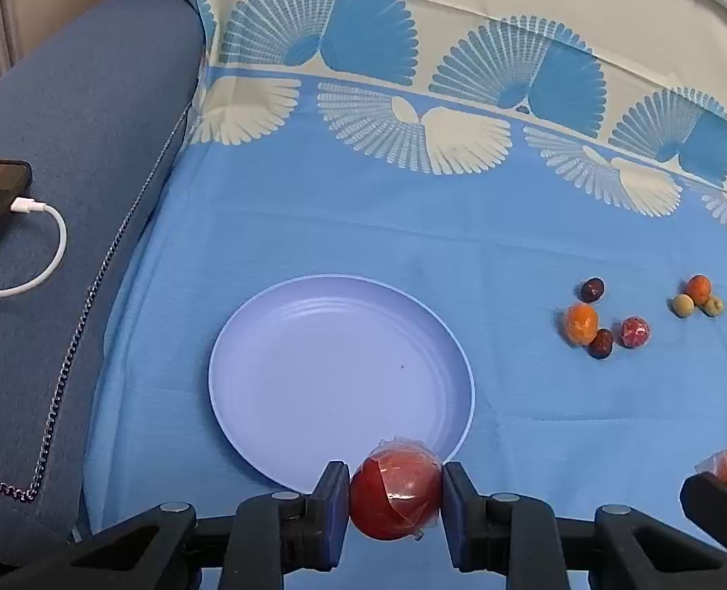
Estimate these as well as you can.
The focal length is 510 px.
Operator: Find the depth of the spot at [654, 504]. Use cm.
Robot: 35.1 cm
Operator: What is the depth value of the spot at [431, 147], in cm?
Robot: 64.3 cm
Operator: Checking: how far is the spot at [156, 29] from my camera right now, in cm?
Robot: 50.9 cm
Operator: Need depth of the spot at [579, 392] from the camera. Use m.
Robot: 0.421 m
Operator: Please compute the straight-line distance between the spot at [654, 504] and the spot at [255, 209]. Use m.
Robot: 0.475 m
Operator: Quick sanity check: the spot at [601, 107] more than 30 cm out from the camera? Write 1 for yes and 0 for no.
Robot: 1
